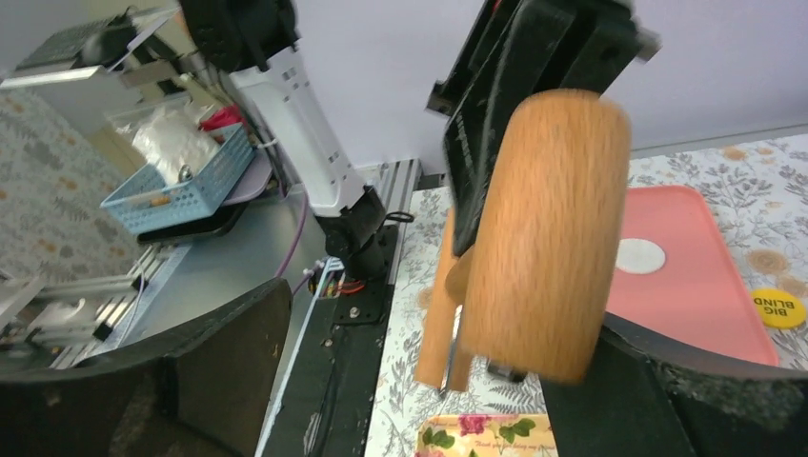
The gap between the jaw tips and the rolling pin at column 551, row 221 is about 7.4 cm.
